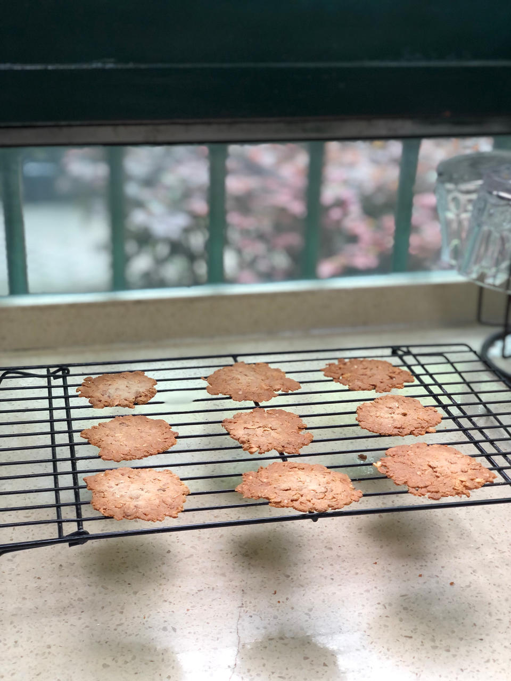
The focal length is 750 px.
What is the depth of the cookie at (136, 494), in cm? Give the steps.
Opposite edges: (86, 487), (189, 491)
True size ~ 6.2 cm
Size in the image = sqrt((189 - 86)**2 + (491 - 487)**2) = 103 px
Depth = focal length * true size / size in the image = 750 * 6.2 / 103 = 45.1 cm
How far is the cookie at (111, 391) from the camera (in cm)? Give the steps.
Opposite edges: (76, 390), (156, 390)
True size ~ 6.2 cm
Size in the image = 156 - 76 = 80 px
Depth = focal length * true size / size in the image = 750 * 6.2 / 80 = 58.1 cm
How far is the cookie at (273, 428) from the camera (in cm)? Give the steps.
Opposite edges: (222, 427), (306, 426)
True size ~ 5.8 cm
Size in the image = sqrt((306 - 222)**2 + (427 - 426)**2) = 84 px
Depth = focal length * true size / size in the image = 750 * 5.8 / 84 = 51.8 cm
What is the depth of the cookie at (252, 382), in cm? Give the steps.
Opposite edges: (202, 378), (299, 384)
True size ~ 7.8 cm
Size in the image = sqrt((299 - 202)**2 + (384 - 378)**2) = 97 px
Depth = focal length * true size / size in the image = 750 * 7.8 / 97 = 60.3 cm
